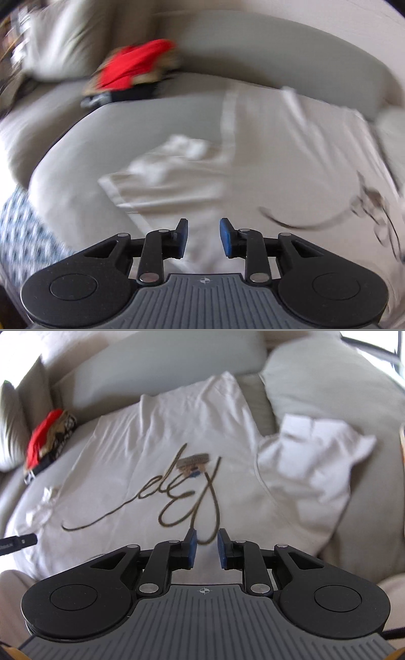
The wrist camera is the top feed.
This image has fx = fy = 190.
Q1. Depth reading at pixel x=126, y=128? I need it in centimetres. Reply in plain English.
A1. Pixel x=126, y=128 sits about 35.3 cm away.

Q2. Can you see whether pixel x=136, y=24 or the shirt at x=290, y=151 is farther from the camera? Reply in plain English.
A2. It's pixel x=136, y=24.

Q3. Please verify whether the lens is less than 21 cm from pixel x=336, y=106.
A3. no

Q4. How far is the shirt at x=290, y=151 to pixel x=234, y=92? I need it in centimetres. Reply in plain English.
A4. Somewhere around 24.5 cm.

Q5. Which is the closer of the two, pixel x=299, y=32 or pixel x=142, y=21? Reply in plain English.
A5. Pixel x=299, y=32.

